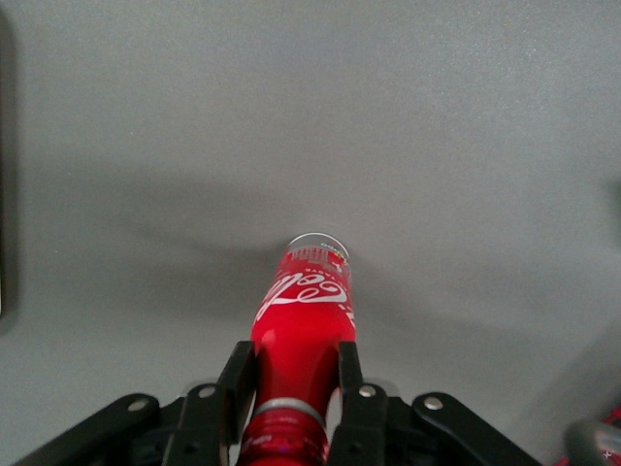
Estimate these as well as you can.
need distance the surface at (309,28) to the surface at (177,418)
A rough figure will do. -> roughly 24 cm
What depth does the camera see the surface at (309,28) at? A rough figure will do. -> roughly 24 cm
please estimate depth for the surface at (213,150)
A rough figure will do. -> roughly 27 cm
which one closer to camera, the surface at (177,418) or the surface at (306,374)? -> the surface at (177,418)
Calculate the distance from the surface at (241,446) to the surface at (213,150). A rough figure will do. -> roughly 20 cm
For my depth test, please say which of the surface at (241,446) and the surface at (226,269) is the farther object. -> the surface at (226,269)
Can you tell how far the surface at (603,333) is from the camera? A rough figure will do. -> roughly 30 cm
